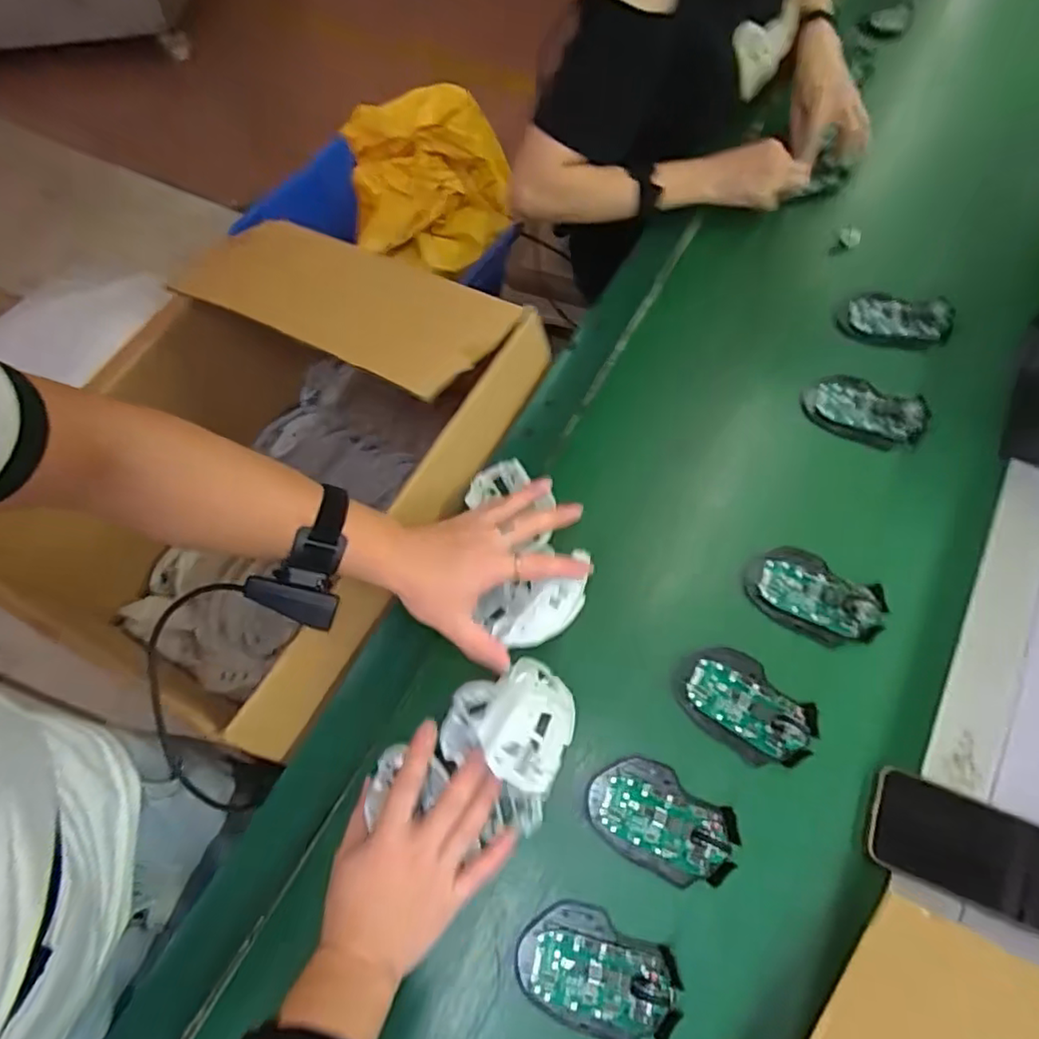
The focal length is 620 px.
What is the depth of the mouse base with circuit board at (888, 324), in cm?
67.4
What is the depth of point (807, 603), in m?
0.536
